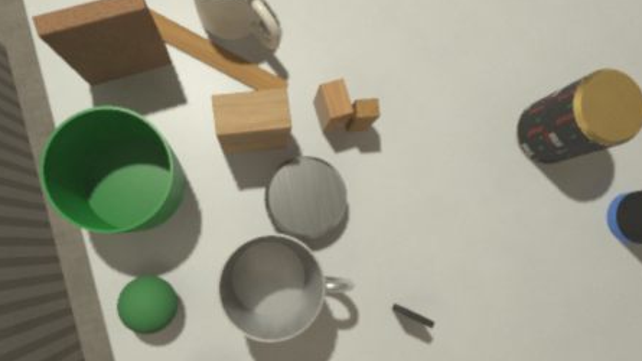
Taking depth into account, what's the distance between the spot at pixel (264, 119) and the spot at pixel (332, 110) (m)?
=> 0.077 m
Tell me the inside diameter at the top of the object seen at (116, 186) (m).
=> 0.104 m
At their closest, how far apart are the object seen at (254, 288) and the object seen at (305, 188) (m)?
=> 0.008 m
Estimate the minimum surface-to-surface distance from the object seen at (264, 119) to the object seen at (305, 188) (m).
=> 0.017 m
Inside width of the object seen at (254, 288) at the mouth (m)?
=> 0.086 m
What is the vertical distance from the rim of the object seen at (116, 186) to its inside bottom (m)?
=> 0.086 m
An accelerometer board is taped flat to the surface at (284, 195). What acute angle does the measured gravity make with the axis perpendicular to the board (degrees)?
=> 0 degrees
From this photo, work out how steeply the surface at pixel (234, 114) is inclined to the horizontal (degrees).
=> 0 degrees
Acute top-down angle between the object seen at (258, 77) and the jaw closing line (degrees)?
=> 27 degrees
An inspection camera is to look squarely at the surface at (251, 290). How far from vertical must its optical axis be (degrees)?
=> 0 degrees
